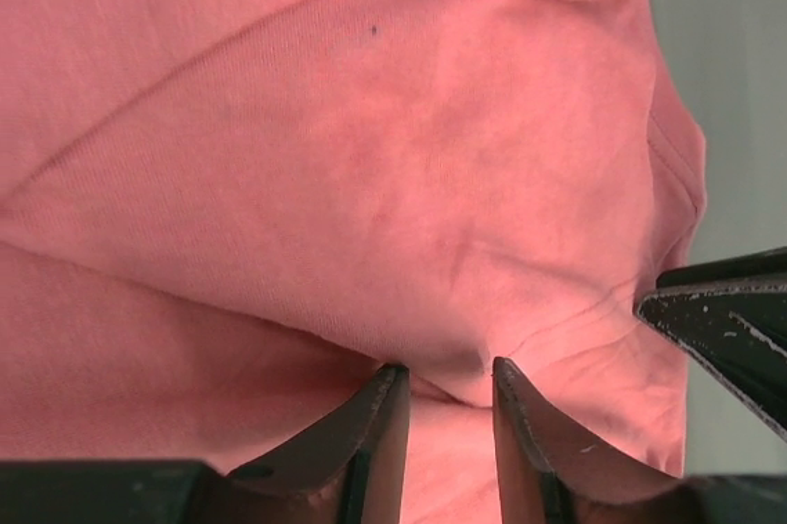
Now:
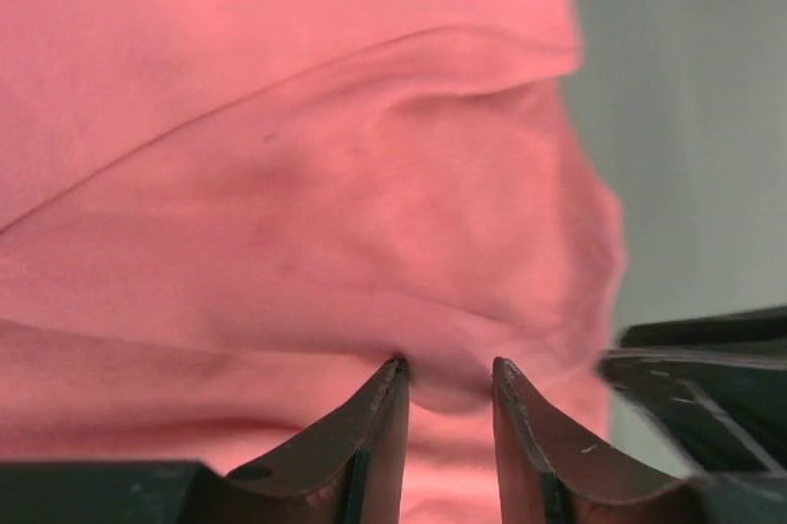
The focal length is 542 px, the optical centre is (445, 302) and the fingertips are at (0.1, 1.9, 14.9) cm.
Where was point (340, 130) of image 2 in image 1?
[449, 30]
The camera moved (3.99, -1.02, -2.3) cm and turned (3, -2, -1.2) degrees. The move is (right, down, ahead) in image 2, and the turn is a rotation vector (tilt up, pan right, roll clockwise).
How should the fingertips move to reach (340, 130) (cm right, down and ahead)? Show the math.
Match in image 1: (449, 30)
Lens distortion: small
With the camera's turn undone = (449, 30) rotated by (-3, 2, 1.2) degrees = (473, 65)
Parallax in x = 473 - 340 = 133 px
Pixels from centre = 473 - 445 = 28 px
Depth = (focal length · move right - pixels from centre · move ahead) / parallax = (542 · 3.99 - 28 · (-2.3)) / 133 = (2162.58 - (-64.4)) / 133 = 2226.98 / 133 = 16.7 cm
Right of the camera = (x - centre x) · depth / focal length = (340 - 445) · 16.7 / 542 = -3.2 cm
Down from the camera = (y - centre y) · depth / focal length = (130 - 302) · 16.7 / 542 = -5.3 cm
Offset = (right, down, depth) - fingertips = (-3.2, -5.3, 16.7) - (0.1, 1.9, 14.9) = (-3.3, -7.2, 1.8) cm
Would the fingertips close on that exact spot? no
